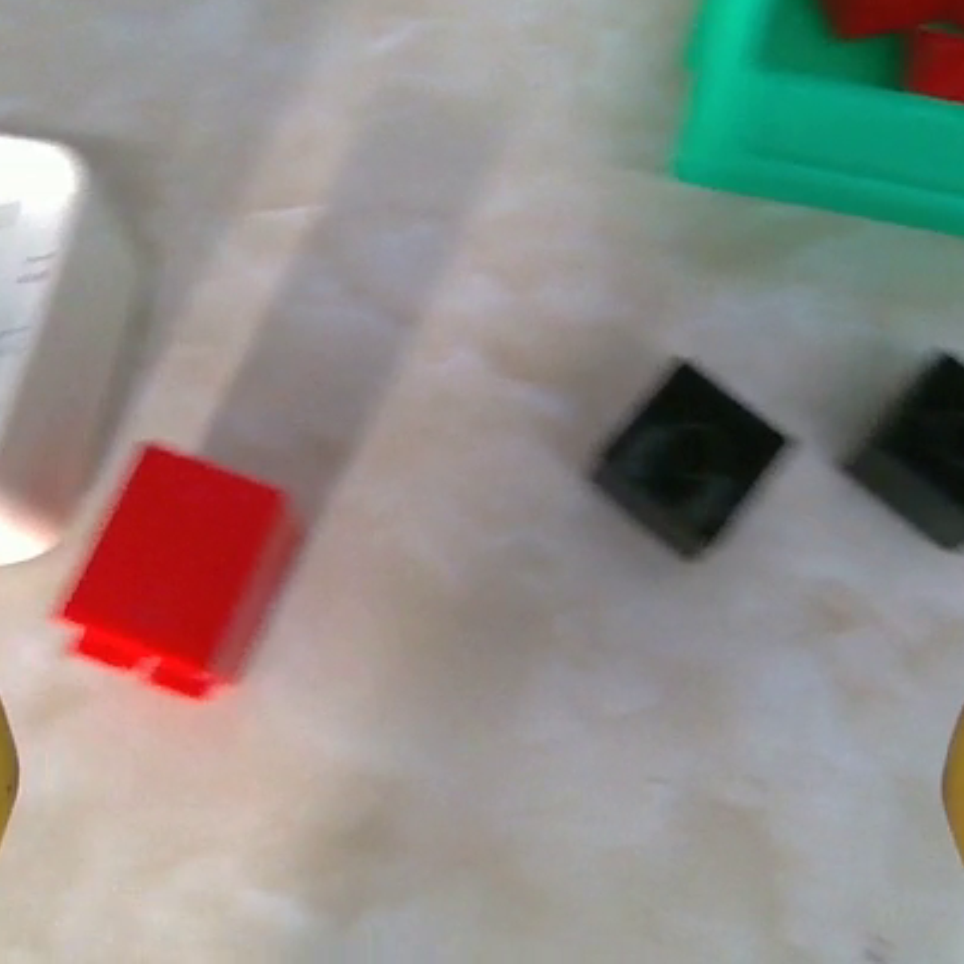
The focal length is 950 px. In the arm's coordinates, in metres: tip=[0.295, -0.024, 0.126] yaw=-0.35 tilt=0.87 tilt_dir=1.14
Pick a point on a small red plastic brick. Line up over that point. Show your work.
Small red plastic brick: pixel (169, 603)
Spot straight below the gripper: (426, 773)
Gap right in the picture ≈ -0.051 m
Gap up in the picture ≈ 0.028 m
Picture right, in the arm's axes = (cos(yaw), sin(yaw)) = (cos(-0.35), sin(-0.35)) = (0.939, -0.343)
Picture up, in the arm's axes = (-sin(yaw), cos(yaw)) = (0.343, 0.939)
Move = gap right · picture right + gap up · picture up = -0.051 · (0.939, -0.343) + 0.028 · (0.343, 0.939) = (-0.038, 0.044) m
Target = tip + move = (0.295, -0.024) + (-0.038, 0.044) = (0.257, 0.020) m
Distance to move = √((-0.038)² + 0.044²) = 0.058 m
Lined up before the move (within 0.02 m)? 0.058 ≥ 0.02, so no
